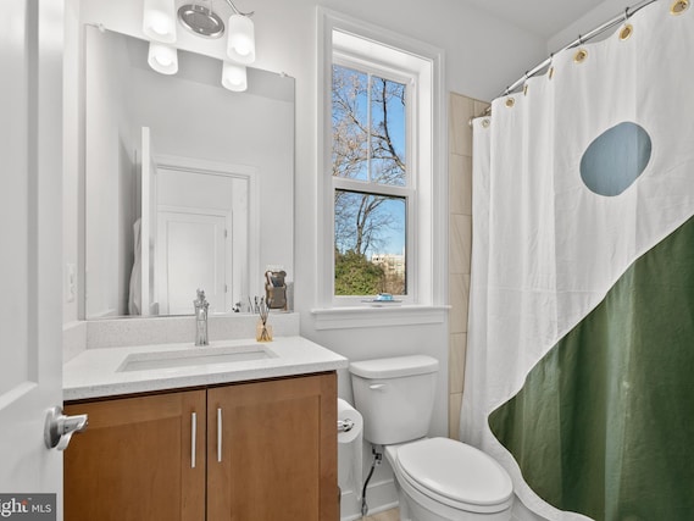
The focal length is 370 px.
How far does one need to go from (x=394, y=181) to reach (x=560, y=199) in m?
0.84

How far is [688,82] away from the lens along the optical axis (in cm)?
112

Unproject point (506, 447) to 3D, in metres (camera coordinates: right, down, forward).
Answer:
(0.75, 0.87, 1.69)

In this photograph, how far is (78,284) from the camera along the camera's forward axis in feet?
4.32

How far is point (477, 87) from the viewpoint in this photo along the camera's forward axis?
203 centimetres

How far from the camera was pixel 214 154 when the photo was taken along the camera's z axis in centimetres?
154

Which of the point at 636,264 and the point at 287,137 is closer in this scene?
the point at 636,264

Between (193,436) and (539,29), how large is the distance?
2.67m

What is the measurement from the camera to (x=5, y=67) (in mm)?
513

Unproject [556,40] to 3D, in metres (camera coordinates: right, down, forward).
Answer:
(1.27, -1.33, 2.18)

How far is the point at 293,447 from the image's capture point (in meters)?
1.10

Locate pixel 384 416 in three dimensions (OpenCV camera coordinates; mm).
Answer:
(166, 673, 1587)

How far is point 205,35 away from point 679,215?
1.82 m

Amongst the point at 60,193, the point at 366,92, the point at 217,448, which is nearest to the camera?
the point at 60,193

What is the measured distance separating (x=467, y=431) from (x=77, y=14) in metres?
2.42

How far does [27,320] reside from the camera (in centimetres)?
57

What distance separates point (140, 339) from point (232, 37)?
1.22 metres

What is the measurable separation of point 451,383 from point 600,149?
1.28 meters

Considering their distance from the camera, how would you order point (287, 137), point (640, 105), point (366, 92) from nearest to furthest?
point (640, 105)
point (287, 137)
point (366, 92)

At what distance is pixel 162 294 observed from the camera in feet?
4.79

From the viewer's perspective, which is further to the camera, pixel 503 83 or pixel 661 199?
pixel 503 83

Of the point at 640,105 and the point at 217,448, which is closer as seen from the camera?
the point at 217,448

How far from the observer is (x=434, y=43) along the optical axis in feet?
6.30
